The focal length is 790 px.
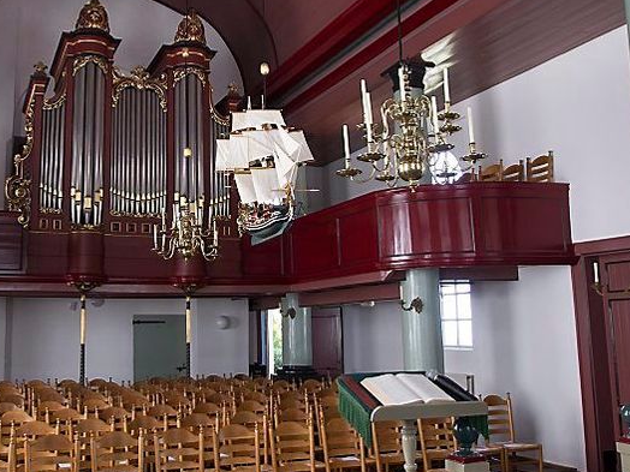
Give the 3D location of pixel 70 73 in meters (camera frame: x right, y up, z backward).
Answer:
(-4.21, 2.79, -13.05)

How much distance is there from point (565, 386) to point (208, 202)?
20.7 ft

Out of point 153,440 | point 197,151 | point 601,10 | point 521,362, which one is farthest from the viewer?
point 197,151

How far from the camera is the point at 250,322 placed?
1691cm

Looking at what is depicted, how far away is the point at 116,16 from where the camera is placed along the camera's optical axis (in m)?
15.7

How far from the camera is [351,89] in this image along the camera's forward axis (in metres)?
12.1

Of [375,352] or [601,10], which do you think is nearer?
[601,10]

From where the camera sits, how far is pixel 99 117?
13130 millimetres

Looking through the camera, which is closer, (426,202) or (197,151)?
(426,202)

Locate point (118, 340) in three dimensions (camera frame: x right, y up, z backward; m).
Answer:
(-3.92, -2.08, -15.51)

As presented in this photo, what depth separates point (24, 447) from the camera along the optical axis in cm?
584

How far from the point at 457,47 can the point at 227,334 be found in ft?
28.5

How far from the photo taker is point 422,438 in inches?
299

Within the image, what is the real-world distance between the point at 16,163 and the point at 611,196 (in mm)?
8924

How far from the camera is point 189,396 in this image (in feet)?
35.6

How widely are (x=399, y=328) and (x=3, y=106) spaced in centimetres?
835

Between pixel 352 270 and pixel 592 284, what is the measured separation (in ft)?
10.2

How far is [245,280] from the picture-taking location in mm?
13571

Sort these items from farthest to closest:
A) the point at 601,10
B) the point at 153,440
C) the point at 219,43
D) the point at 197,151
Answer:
the point at 219,43 → the point at 197,151 → the point at 601,10 → the point at 153,440

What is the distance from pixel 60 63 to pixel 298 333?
21.5ft

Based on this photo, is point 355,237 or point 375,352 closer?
point 355,237

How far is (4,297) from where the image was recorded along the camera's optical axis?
14253 mm

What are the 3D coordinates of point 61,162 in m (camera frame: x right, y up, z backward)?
(-4.24, 1.22, -12.76)
